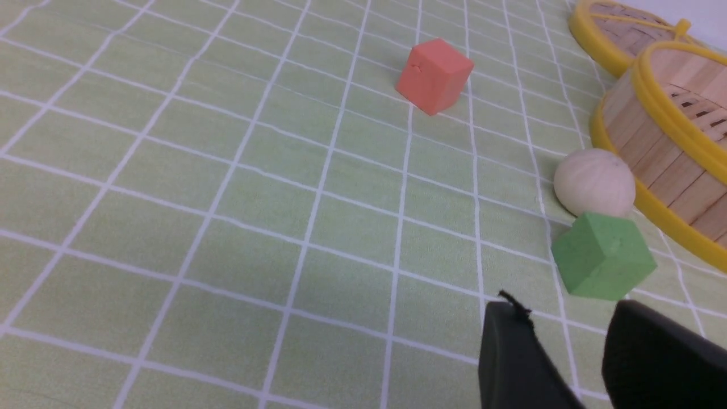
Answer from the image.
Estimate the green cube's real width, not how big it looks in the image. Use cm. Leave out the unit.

5.3

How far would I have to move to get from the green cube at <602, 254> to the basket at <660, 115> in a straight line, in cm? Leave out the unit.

14.4

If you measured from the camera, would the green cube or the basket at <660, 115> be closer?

green cube

